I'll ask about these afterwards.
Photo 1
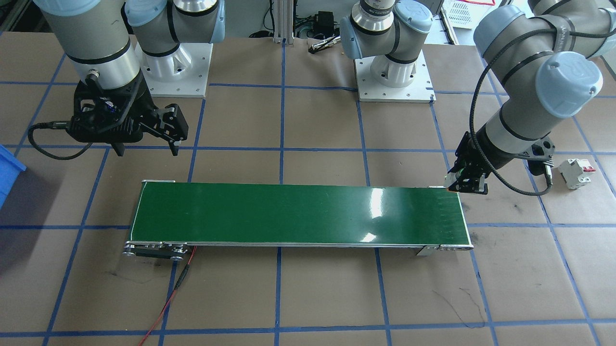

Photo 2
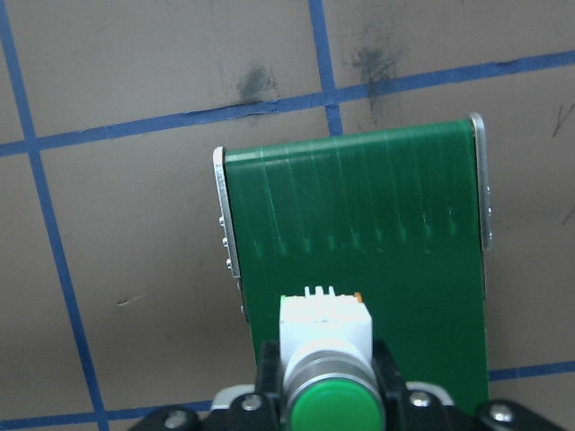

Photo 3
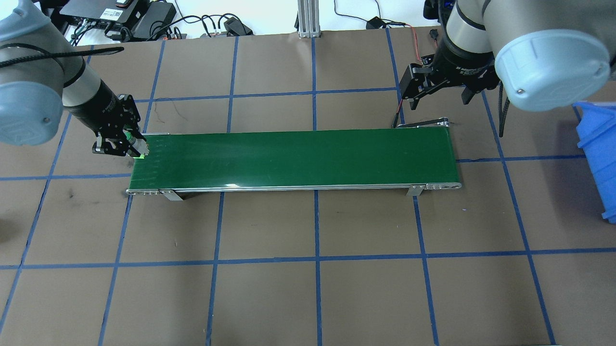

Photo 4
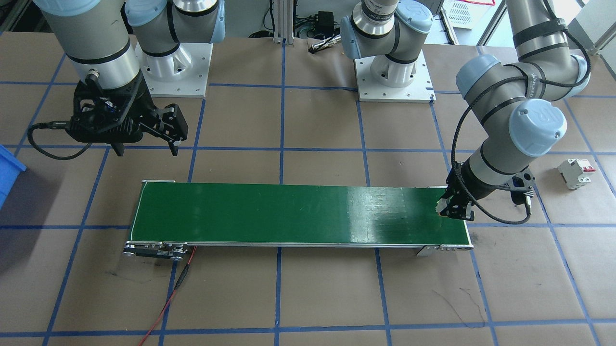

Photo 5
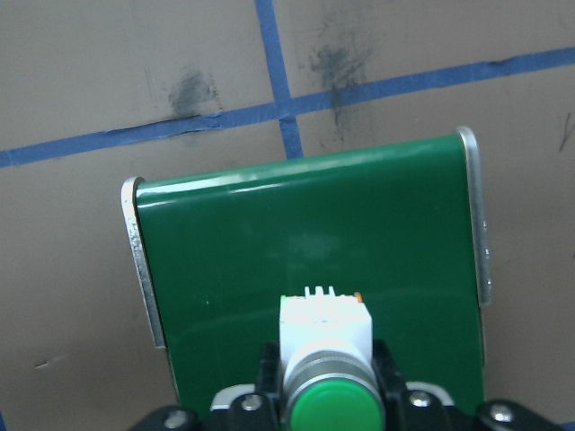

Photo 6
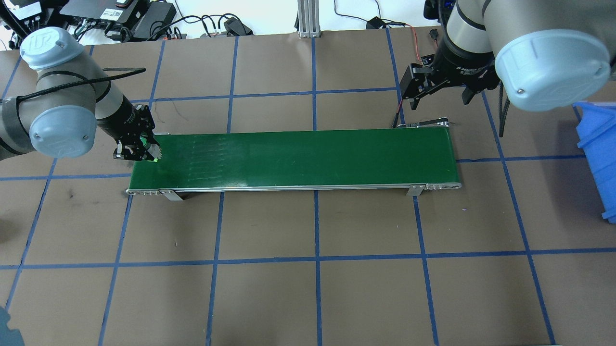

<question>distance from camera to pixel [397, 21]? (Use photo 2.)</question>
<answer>It's about 299 mm away.</answer>
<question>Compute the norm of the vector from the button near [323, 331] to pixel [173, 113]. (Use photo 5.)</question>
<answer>172 mm or so.</answer>
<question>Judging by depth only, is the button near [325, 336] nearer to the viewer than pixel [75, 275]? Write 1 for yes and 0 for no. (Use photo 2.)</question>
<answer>1</answer>
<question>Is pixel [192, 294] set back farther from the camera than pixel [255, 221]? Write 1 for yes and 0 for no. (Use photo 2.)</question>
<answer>1</answer>
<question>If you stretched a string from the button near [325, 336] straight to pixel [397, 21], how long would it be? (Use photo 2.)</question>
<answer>I'd say 250 mm.</answer>
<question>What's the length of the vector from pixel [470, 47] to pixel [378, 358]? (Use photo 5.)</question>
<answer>Roughly 193 mm in a straight line.</answer>
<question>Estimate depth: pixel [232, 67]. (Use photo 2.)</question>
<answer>Approximately 311 mm.</answer>
